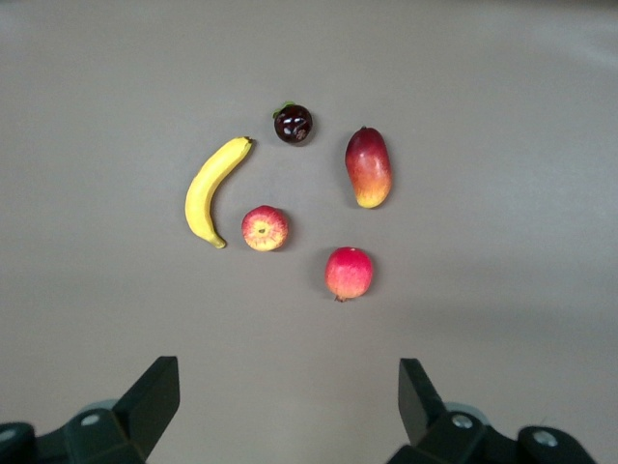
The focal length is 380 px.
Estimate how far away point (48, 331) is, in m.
0.699
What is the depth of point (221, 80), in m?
0.632
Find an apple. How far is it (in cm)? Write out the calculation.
Location: (266, 228)
Edge pixels: (241, 228), (288, 228)
Size in the image = 288 − 241 = 47 px
Real size ≈ 7.2 cm
Depth = focal length × real size / size in the image = 380 × 7.2 / 47 = 58.2 cm
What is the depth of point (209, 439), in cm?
67.8
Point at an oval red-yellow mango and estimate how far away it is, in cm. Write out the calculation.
Location: (368, 167)
Edge pixels: (357, 130), (381, 203)
Size in the image = √((381 − 357)² + (203 − 130)²) = 77 px
Real size ≈ 11.7 cm
Depth = focal length × real size / size in the image = 380 × 11.7 / 77 = 57.7 cm
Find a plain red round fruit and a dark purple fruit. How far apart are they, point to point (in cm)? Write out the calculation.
Plain red round fruit: at (349, 273), depth ≈ 56.6 cm
Dark purple fruit: at (293, 124), depth ≈ 58.0 cm
Difference across the image ≈ 24.4 cm
Depth difference = 58.0 − 56.6 = 1.4 cm
Total distance = √(difference across the image² + depth difference²) = √(24.4² + 1.4²) = 24.4 cm
